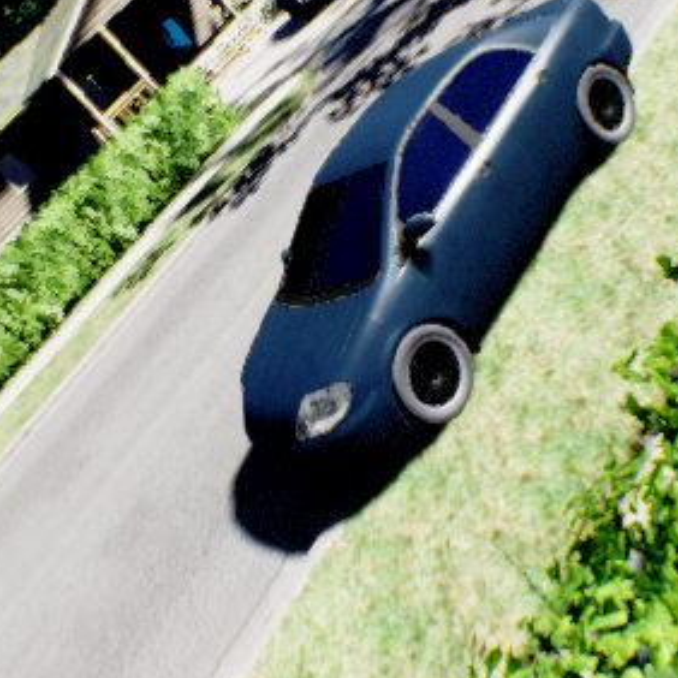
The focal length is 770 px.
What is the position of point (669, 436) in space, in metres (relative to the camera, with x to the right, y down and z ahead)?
(0.97, 0.27, 2.48)

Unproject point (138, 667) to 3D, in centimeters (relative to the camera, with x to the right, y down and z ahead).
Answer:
(-167, 262, 652)

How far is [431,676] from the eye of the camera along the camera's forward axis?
14.9ft

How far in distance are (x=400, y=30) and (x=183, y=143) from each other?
611 centimetres

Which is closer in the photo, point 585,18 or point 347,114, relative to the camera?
point 585,18

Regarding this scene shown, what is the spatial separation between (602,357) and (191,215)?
1182 cm

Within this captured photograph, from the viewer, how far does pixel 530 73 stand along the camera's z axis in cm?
642

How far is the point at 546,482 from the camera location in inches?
194

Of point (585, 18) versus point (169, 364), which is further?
point (169, 364)

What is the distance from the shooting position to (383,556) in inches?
213

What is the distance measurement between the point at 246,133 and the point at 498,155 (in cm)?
1274

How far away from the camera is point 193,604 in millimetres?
6607

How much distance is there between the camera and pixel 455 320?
5847 mm

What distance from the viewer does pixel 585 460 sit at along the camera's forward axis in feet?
16.0

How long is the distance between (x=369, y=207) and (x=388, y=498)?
2.16 metres

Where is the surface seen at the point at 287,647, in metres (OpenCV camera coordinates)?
(-0.38, 2.00, 5.41)

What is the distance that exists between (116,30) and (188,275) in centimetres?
2397

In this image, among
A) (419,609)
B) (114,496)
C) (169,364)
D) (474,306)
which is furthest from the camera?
(169,364)

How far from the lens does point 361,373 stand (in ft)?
18.0

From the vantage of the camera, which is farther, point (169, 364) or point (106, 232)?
point (106, 232)

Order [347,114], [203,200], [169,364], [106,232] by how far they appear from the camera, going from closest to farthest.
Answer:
[169,364], [347,114], [203,200], [106,232]

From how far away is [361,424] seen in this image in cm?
551

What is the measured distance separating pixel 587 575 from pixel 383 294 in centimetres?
354
